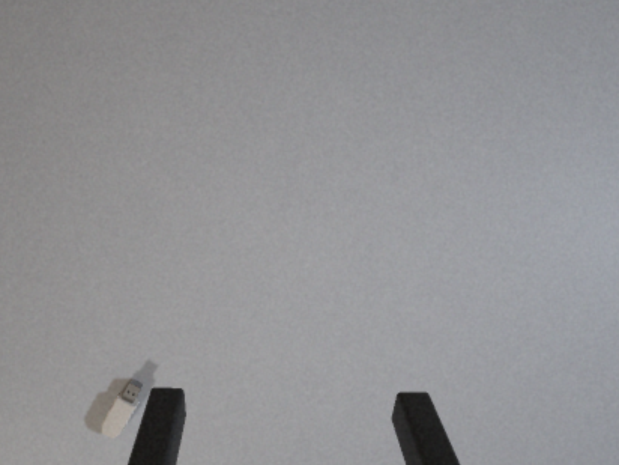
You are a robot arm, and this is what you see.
(1) Please report the distance between the lens and the plug near column 122, row 410. In inches, please.
Solution: 10.3
(2) Find the distance between the surface at column 181, row 249 and the camera. In inches, please.
Solution: 10.6
(3) Where along the depth axis is the surface at column 188, row 432, counting from the camera? In inches, please.
Solution: 10.9
(4) Is the surface at column 157, row 267 nearer than 20 inches to the camera or not? Yes or no?
Solution: yes
